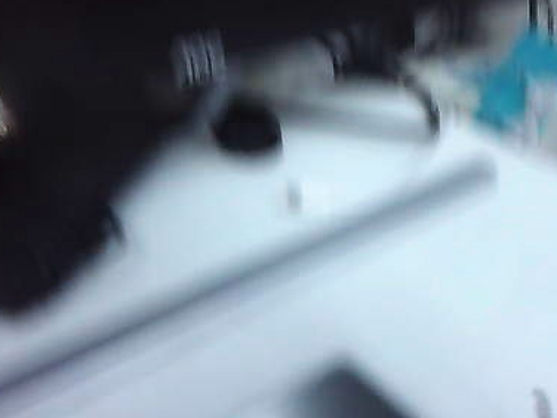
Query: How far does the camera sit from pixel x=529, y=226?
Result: 350 millimeters
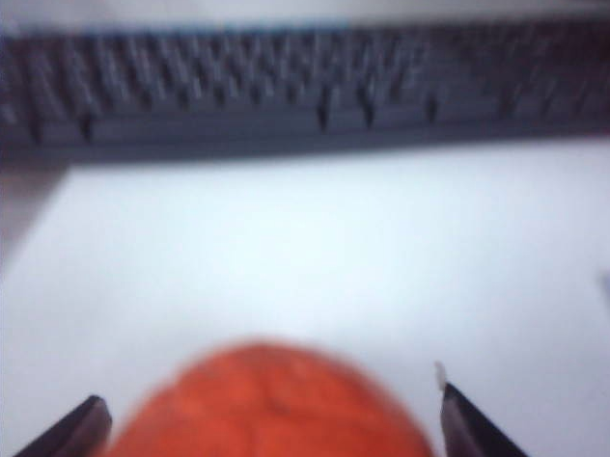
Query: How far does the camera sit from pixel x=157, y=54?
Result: 271 millimeters
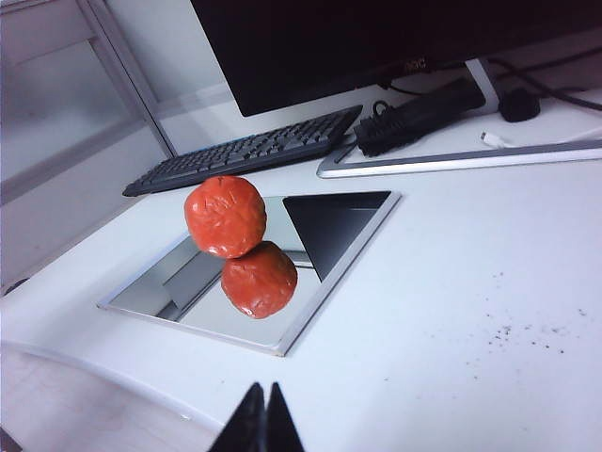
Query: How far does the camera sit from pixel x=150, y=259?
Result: 495 millimeters
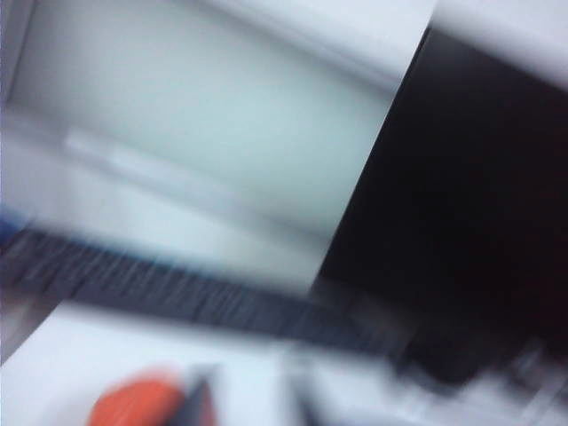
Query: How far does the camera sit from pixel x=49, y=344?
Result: 318 millimeters
